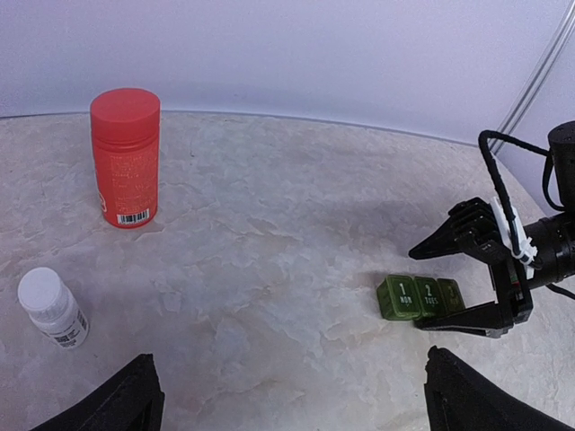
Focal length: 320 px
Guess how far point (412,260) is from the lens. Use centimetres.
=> Approx. 32.3 centimetres
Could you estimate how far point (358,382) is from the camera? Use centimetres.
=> Approx. 21.5 centimetres
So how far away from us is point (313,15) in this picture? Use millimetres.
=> Approx. 377 millimetres
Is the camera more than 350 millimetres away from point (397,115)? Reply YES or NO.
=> YES
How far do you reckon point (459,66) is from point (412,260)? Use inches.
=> Approx. 17.2 inches
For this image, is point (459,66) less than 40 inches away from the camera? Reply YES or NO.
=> YES
